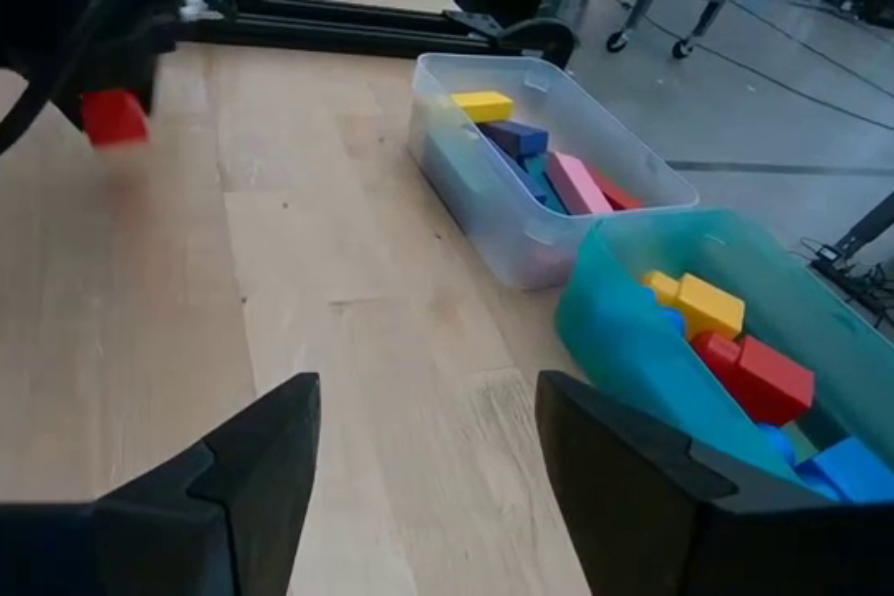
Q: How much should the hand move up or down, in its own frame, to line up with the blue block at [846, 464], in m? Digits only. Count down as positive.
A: 0.104
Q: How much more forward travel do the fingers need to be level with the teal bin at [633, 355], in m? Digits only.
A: 0.144
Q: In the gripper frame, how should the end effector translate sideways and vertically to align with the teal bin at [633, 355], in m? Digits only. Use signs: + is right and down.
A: [0.116, 0.063]
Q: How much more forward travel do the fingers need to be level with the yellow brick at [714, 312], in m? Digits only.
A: 0.192
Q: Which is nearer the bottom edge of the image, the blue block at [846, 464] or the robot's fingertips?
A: the blue block at [846, 464]
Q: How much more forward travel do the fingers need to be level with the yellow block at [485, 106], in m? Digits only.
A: 0.332
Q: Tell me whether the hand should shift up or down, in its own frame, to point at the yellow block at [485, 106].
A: up
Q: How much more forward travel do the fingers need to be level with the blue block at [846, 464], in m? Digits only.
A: 0.112
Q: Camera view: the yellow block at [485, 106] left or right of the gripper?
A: right
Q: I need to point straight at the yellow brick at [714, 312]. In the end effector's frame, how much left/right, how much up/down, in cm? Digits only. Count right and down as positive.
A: [18.4, 5.9]
